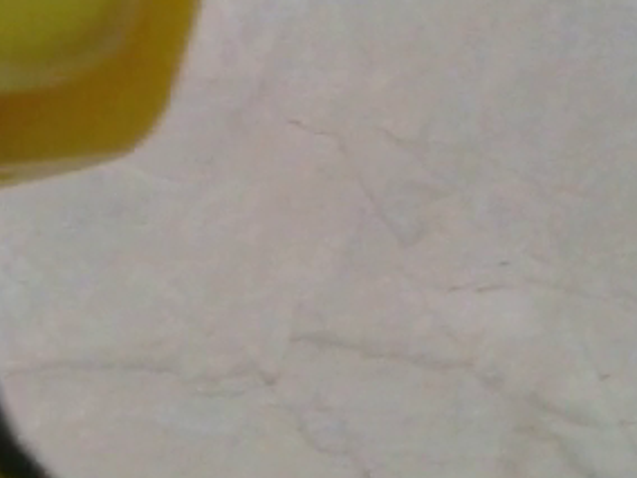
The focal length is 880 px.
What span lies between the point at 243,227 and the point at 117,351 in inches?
2.71

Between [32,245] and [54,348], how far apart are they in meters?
0.061

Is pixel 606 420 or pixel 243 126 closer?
pixel 606 420

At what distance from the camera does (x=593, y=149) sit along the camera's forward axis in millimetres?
299

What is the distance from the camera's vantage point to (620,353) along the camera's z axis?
10.26 inches

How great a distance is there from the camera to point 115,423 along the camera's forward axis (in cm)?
32.2

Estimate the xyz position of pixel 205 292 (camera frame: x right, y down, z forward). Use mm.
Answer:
(-44, 21, 337)

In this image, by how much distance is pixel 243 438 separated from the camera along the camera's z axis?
297 mm

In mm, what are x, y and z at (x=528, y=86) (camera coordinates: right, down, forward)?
(75, -55, 323)

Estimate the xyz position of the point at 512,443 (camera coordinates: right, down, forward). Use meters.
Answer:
(0.056, 0.059, 0.259)

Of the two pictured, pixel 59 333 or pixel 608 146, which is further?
pixel 59 333

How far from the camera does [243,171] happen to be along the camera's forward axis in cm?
36.1

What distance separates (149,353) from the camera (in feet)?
1.093

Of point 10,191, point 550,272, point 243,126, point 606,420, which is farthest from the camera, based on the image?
point 10,191

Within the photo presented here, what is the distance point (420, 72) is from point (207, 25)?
0.403ft

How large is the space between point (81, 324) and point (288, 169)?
0.105 metres

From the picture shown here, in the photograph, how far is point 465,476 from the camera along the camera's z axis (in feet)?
0.853

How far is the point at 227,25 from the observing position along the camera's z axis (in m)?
0.414

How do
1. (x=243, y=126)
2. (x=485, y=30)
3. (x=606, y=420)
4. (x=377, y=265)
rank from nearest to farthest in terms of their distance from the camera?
(x=606, y=420) → (x=377, y=265) → (x=485, y=30) → (x=243, y=126)

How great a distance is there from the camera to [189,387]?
12.48 inches

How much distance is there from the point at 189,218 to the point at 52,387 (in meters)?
0.087

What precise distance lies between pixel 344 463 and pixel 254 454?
1.28 inches
